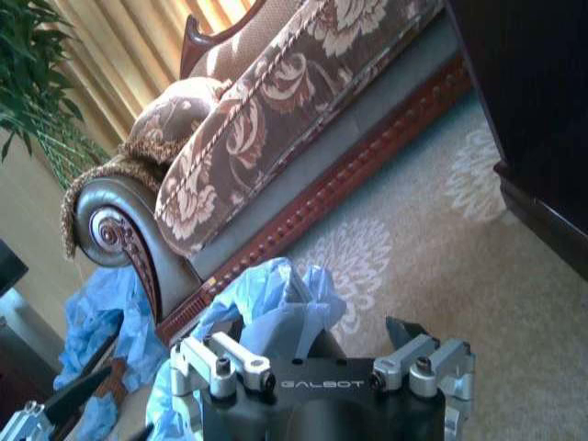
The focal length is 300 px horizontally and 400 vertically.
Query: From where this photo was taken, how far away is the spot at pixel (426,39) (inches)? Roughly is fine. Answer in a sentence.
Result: Along the camera's viewing axis, the spot at pixel (426,39) is 31 inches out.
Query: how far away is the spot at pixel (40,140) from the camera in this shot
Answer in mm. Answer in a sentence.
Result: The camera is separated from the spot at pixel (40,140) by 1771 millimetres.
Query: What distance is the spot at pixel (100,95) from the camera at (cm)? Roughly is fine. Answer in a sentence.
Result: The z-distance from the camera to the spot at pixel (100,95) is 247 centimetres.
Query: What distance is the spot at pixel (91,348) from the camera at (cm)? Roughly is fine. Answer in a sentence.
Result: From where the picture was taken, the spot at pixel (91,348) is about 144 centimetres away.
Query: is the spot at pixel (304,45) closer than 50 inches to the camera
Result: Yes
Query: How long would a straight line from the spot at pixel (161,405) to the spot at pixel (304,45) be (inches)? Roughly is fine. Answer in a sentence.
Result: From the spot at pixel (161,405) to the spot at pixel (304,45) it is 26 inches.
